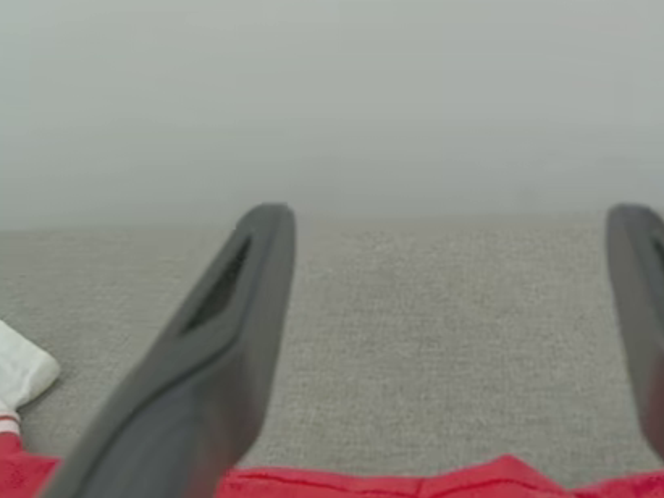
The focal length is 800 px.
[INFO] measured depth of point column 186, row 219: 75.2 cm
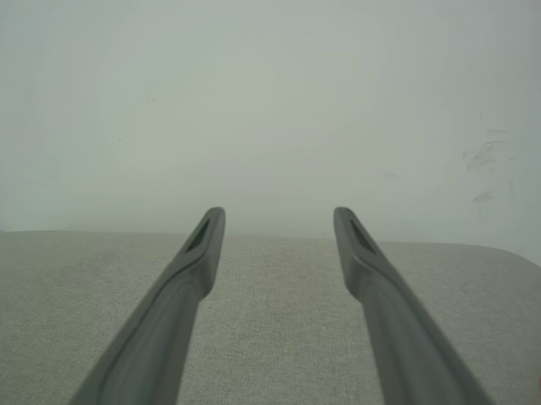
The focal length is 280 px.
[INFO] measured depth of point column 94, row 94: 65.3 cm
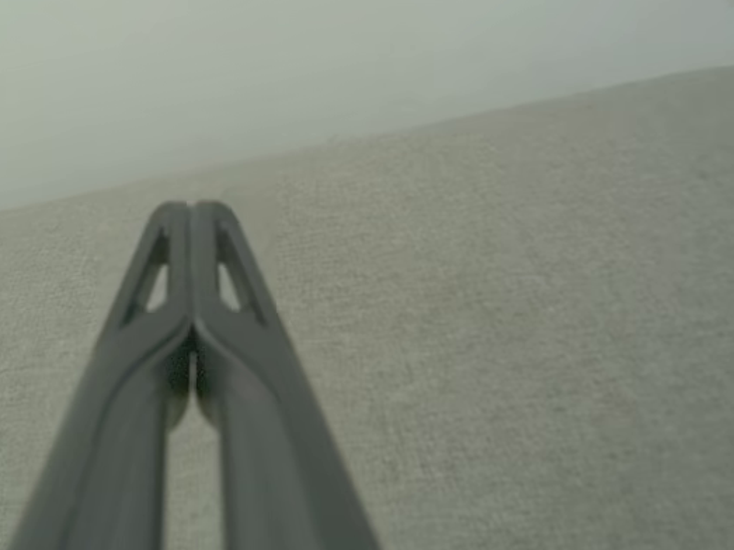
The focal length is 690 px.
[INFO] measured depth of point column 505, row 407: 26.7 cm
